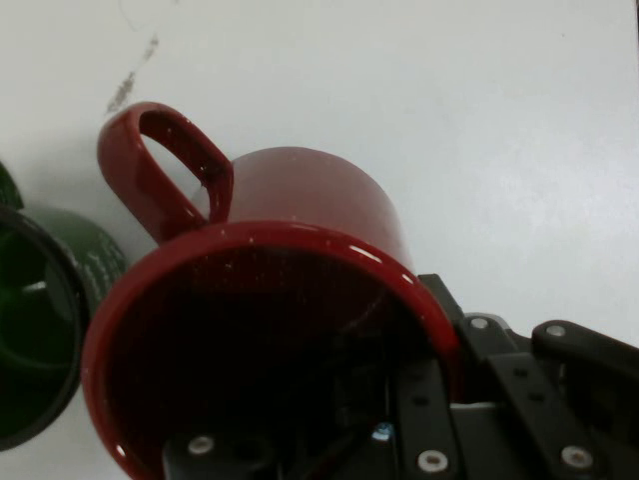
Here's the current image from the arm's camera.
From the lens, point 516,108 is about 280 mm away.
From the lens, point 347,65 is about 279 mm away.
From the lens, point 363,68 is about 279 mm away.
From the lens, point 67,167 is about 285 mm away.
